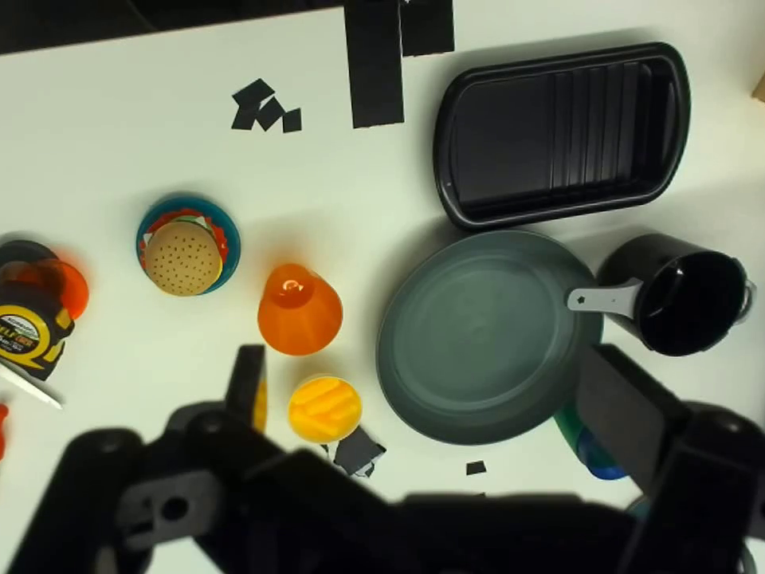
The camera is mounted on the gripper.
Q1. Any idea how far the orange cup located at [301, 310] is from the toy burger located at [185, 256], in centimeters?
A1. 12.8cm

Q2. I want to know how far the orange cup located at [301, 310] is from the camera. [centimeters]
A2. 57.5cm

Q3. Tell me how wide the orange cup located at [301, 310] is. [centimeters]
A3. 8.0cm

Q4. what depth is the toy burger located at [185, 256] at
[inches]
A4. 20.3in

